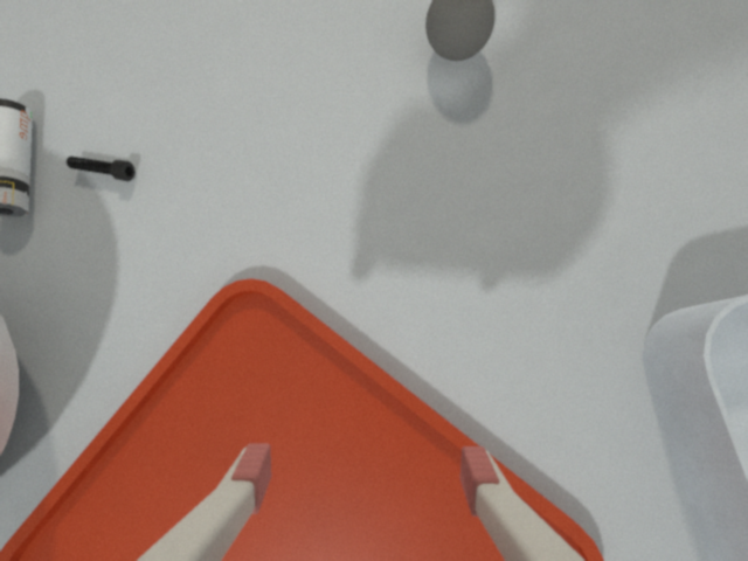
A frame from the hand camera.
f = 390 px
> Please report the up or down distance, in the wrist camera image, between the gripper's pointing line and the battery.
0.105 meters up
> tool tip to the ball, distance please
0.222 meters
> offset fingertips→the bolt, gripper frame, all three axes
0.161 meters left; 0.100 meters up; 0.141 meters forward
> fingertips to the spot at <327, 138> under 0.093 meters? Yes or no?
No
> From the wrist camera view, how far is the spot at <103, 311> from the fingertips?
0.193 meters
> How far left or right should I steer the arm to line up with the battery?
0.214 meters left
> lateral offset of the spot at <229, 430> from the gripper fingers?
0.073 meters left
